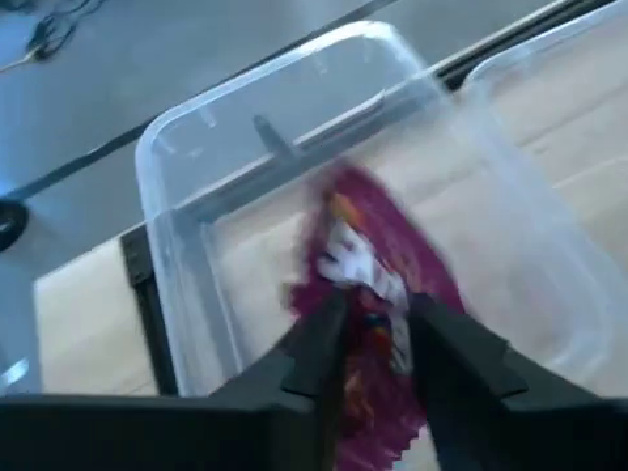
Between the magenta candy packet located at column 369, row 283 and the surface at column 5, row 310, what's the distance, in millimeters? Around 1972 mm.
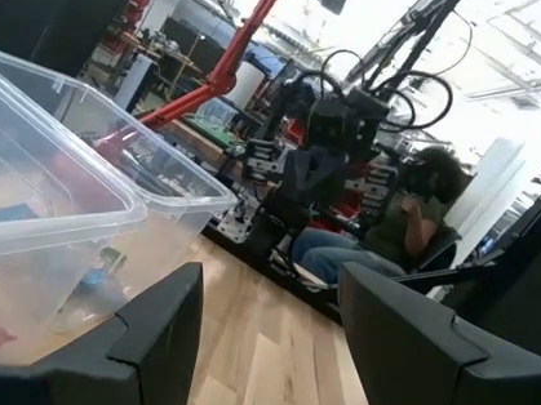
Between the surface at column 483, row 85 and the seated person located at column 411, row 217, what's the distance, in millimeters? Around 3779 mm.
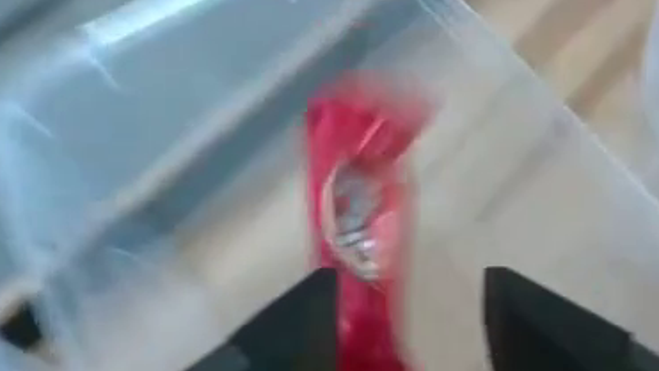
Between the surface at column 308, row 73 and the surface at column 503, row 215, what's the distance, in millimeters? Around 162 mm.
